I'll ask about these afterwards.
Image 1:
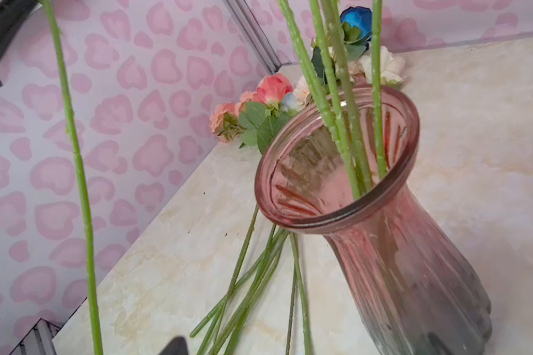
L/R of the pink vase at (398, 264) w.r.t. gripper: right
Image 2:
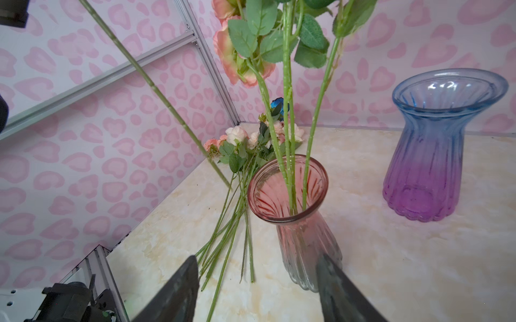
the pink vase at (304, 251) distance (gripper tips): 180 mm
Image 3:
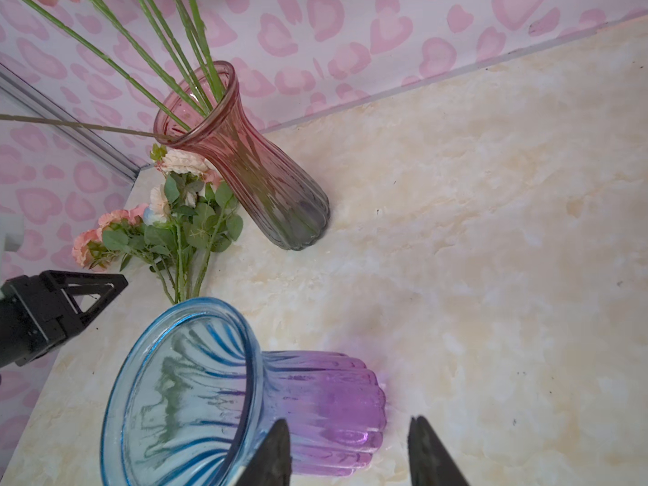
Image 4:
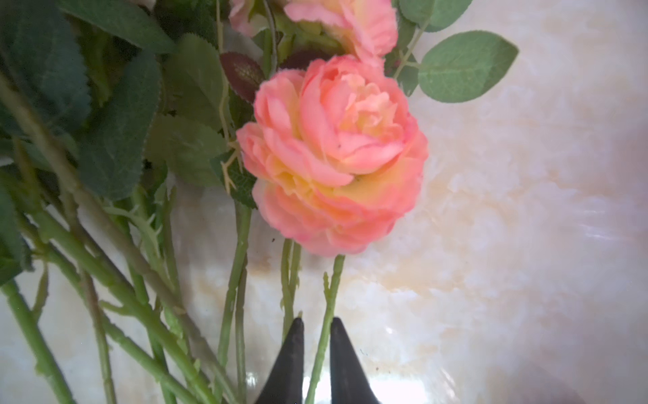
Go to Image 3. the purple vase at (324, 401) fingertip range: 137 mm
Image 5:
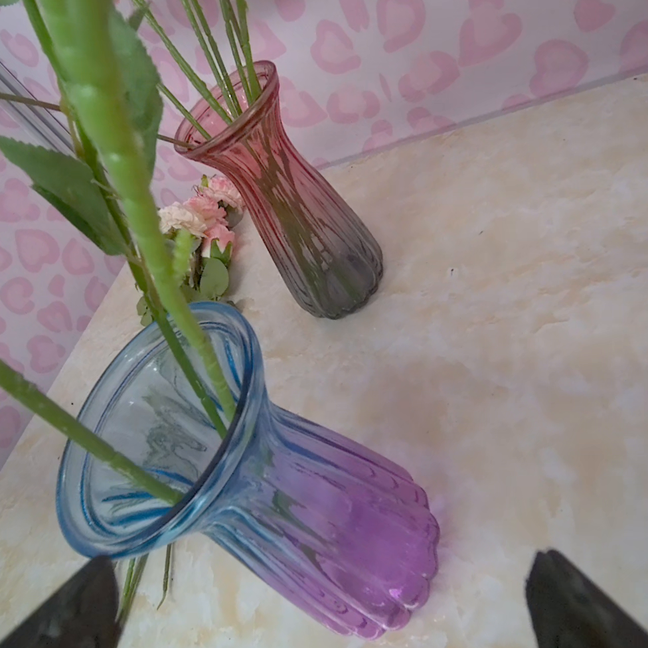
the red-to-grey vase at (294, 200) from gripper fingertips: 328 mm
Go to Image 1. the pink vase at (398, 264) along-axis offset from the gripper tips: 97 mm
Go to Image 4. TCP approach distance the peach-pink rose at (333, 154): 6 mm
